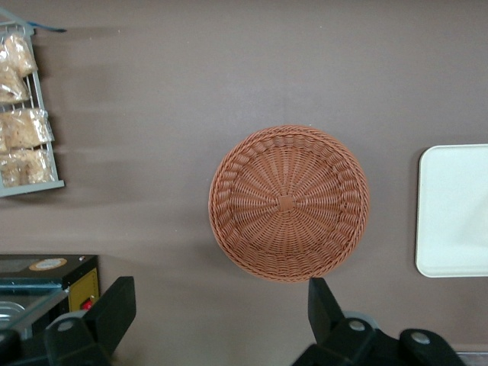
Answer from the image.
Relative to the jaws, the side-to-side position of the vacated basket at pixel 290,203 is 10 cm right.
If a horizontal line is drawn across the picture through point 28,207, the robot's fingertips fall below it.
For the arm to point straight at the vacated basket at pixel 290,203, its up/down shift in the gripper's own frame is 5 cm down.
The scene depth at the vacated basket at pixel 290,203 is 58 cm.
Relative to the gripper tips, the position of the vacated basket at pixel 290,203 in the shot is higher.
